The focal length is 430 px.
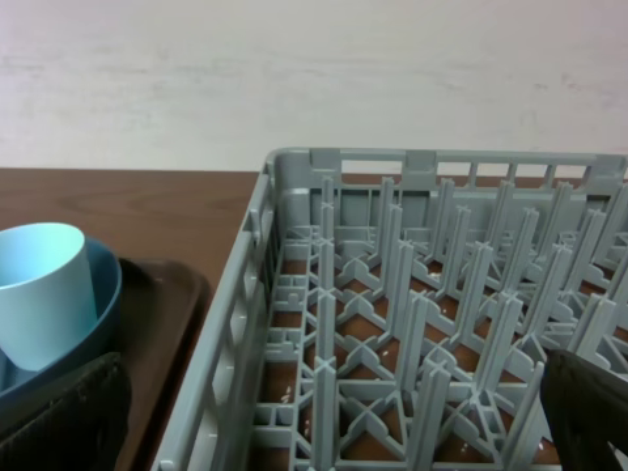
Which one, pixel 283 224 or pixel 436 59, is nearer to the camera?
pixel 283 224

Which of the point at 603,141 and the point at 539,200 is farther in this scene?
the point at 603,141

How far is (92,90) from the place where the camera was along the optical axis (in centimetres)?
56.9

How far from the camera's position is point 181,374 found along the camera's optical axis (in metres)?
0.30

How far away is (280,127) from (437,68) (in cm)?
21.9

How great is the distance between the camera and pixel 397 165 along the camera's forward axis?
1.538 feet

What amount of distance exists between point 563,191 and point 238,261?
1.035ft

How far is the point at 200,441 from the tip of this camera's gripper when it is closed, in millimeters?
114

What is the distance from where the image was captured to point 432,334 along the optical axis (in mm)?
331

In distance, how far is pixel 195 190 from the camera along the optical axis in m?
0.57

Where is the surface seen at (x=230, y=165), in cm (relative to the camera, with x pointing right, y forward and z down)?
(-11.9, 61.5, -10.1)

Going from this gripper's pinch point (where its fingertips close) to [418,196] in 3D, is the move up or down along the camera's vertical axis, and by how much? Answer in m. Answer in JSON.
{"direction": "up", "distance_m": 0.074}

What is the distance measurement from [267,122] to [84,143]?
10.41 inches

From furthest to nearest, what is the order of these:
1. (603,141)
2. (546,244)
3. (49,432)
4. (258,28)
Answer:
(603,141) → (258,28) → (546,244) → (49,432)

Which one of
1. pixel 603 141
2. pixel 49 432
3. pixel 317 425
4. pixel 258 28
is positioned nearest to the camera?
pixel 49 432

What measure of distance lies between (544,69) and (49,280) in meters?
0.58

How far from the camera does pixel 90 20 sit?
0.53 metres

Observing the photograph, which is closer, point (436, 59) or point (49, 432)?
point (49, 432)

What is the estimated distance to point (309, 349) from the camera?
0.31 meters

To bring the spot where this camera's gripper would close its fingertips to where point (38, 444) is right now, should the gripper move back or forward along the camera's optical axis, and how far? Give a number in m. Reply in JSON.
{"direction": "back", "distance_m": 0.028}

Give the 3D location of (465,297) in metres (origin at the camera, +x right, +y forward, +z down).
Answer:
(0.113, 0.313, 0.046)

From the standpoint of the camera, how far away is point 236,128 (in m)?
0.59

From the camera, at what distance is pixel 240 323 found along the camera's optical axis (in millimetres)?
249

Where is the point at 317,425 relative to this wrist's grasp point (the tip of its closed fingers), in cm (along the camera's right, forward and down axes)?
(-0.1, 10.9, 5.7)

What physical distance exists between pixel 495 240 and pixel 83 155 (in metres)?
0.56

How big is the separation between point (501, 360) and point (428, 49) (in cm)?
41.2

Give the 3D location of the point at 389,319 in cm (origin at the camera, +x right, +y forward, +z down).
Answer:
(5.8, 32.5, 6.5)
